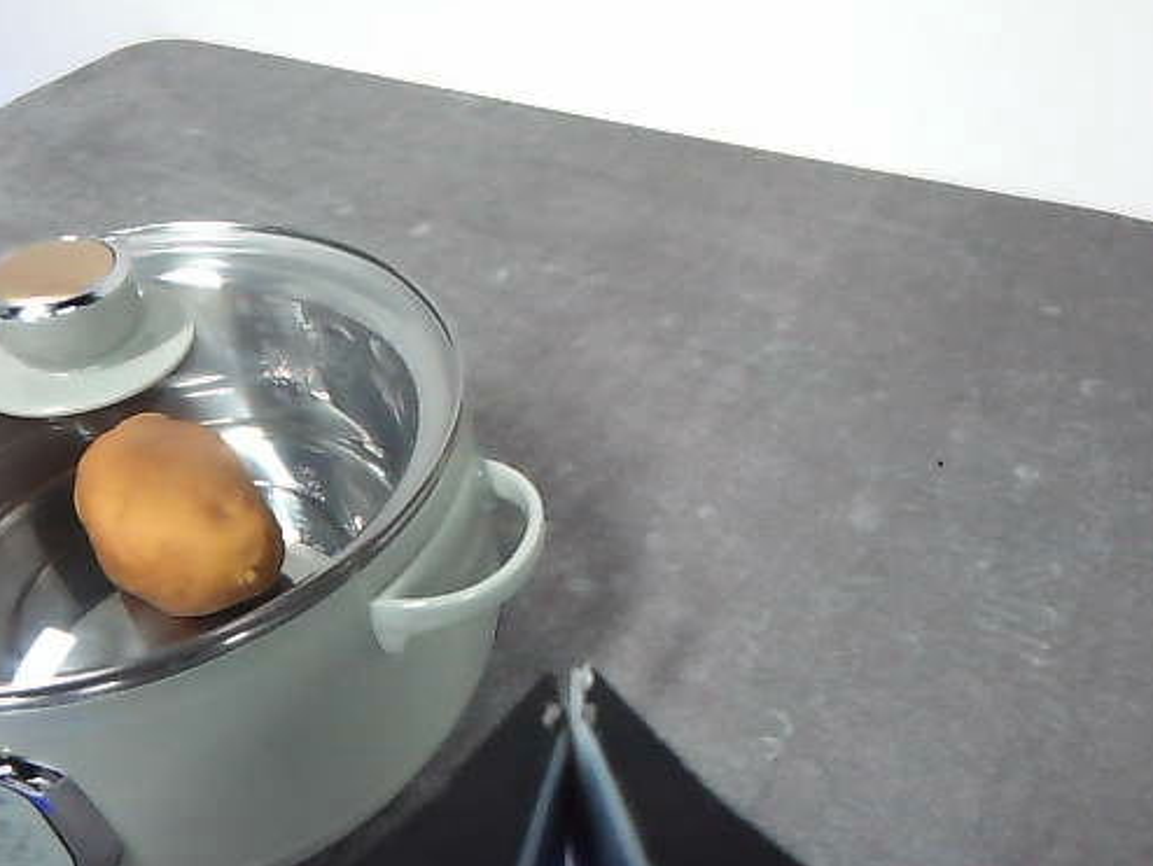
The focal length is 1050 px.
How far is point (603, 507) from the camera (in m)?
0.511
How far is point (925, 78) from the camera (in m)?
0.696
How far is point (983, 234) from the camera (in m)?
0.675
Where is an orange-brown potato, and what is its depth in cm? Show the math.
Position in the image: (176, 521)
Opposite edges: (96, 555), (248, 479)
Apparent span = sqrt((248 - 96)**2 + (555 - 479)**2) = 170 px
Real span ~ 5.9 cm
Distance = focal length * real span / apparent span = 1050 * 5.9 / 170 = 36.4 cm
